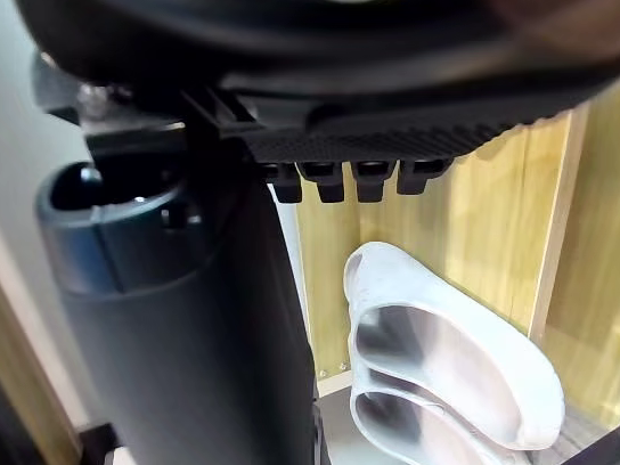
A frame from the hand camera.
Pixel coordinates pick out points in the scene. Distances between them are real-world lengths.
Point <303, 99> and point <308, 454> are 75 millimetres apart.
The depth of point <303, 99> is 52 millimetres.
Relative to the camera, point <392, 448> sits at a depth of 271 millimetres.
